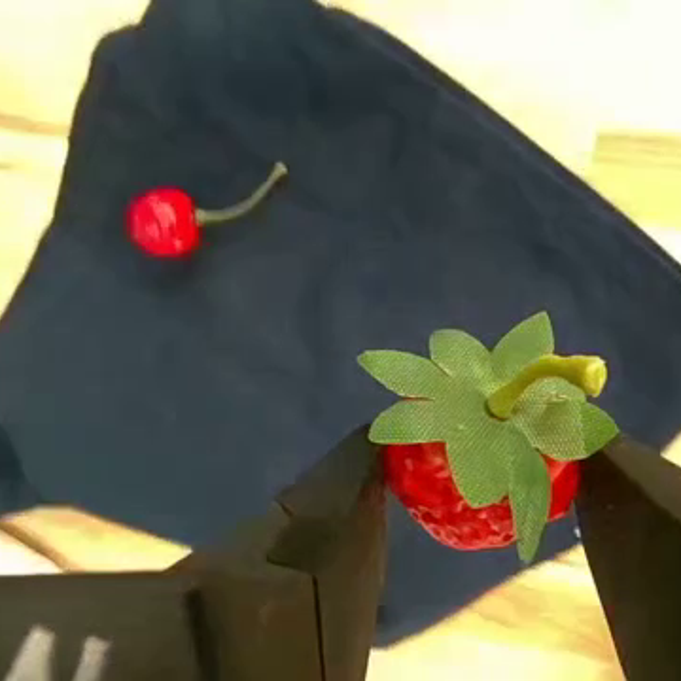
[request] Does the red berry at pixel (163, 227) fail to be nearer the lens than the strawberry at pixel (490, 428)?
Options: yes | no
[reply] yes
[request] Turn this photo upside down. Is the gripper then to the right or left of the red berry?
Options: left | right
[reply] left
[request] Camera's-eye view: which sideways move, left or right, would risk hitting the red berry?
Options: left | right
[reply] left
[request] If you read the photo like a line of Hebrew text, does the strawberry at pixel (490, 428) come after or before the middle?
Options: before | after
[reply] before
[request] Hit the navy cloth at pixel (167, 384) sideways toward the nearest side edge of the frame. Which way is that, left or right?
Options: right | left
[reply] left
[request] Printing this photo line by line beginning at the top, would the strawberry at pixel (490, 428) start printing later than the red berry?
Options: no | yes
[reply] yes
